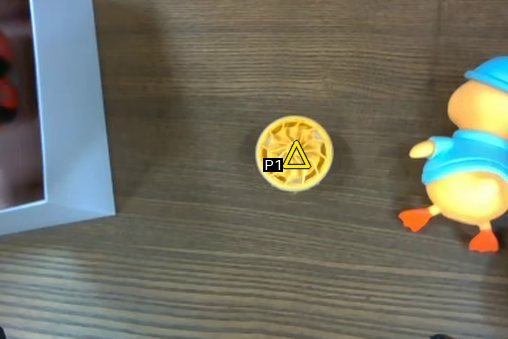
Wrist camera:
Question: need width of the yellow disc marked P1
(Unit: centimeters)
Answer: 5.1 cm

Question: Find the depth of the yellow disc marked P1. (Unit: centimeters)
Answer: 28.5 cm

